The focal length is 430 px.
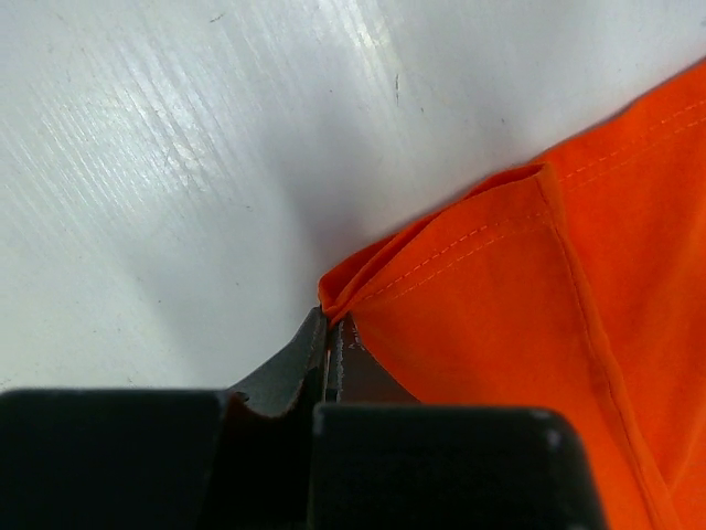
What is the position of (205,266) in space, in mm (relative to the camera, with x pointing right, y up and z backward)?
(-51, 0, -152)

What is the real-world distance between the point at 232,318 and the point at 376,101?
92 millimetres

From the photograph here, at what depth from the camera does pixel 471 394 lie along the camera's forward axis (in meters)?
0.174

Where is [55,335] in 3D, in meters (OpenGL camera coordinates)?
(-0.109, -0.025, -0.157)

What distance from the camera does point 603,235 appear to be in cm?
15.4

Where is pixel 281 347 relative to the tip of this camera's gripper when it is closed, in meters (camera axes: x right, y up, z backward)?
(-0.021, -0.013, -0.018)

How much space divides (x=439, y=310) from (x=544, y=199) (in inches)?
2.09

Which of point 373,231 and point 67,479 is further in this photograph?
point 373,231

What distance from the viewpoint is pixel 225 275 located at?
0.504 feet

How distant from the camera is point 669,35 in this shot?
13.5 cm

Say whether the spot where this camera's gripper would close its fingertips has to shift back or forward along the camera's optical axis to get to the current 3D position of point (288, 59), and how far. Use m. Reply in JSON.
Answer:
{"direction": "back", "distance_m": 0.022}

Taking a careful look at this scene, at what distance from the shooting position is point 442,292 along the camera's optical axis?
0.512ft

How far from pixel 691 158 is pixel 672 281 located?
45mm

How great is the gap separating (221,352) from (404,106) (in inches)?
4.38

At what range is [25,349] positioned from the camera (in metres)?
0.158

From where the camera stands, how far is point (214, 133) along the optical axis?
0.134 m

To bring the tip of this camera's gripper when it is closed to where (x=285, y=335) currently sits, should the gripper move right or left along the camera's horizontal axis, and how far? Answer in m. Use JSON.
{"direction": "left", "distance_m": 0.019}

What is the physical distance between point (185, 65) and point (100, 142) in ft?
0.118

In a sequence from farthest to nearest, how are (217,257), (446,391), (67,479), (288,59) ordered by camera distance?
(446,391) → (217,257) → (288,59) → (67,479)

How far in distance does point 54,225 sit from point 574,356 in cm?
19.6

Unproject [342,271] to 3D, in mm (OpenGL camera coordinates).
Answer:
(-3, -1, -155)

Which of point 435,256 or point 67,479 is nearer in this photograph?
point 67,479

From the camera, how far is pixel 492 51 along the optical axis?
132mm

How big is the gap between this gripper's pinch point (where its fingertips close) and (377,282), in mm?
20

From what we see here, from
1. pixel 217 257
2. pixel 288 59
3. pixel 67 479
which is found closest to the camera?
pixel 67 479

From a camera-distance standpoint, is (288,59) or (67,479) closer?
(67,479)

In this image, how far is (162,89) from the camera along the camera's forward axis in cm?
12.8
